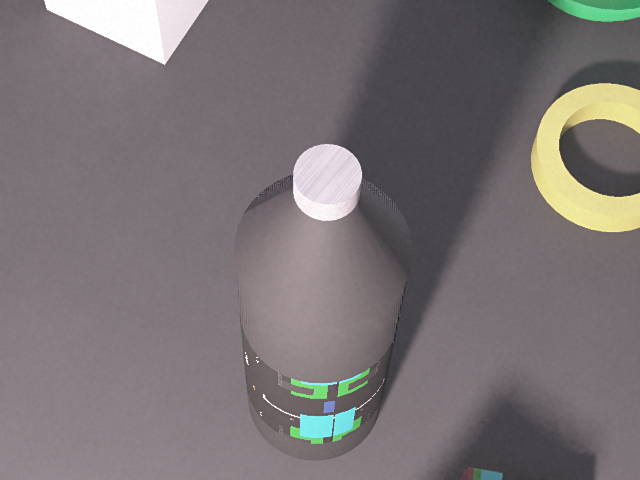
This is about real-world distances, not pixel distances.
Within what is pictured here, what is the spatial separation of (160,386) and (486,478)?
8.65 inches

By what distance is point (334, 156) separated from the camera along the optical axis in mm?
566

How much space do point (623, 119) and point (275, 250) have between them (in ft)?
1.382

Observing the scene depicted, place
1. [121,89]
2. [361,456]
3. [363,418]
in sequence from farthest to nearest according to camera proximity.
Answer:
[121,89] → [361,456] → [363,418]

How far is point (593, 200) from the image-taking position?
883mm

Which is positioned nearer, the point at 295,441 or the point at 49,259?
the point at 295,441

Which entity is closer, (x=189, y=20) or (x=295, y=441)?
(x=295, y=441)

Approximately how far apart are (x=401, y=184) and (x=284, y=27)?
0.513 feet

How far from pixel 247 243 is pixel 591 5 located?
0.465 m

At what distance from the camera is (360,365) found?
67.5 centimetres

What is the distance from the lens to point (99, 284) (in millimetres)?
874

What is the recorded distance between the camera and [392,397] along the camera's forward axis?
845 mm

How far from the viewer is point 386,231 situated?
60.8cm

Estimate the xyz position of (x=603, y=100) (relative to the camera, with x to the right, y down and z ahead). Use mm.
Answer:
(202, -100, 917)

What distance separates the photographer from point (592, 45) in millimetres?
965

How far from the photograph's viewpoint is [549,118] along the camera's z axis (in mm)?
909

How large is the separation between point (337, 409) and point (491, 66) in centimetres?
33.9

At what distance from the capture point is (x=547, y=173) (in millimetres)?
891

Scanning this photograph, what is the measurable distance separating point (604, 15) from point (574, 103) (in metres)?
0.068

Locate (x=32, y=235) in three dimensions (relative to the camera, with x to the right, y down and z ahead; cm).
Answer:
(-19.9, -0.3, 88.9)

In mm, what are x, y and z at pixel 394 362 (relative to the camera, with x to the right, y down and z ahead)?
(50, 82, 855)

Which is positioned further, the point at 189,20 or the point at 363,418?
the point at 189,20

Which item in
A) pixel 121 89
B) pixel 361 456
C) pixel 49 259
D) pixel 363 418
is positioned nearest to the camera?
pixel 363 418
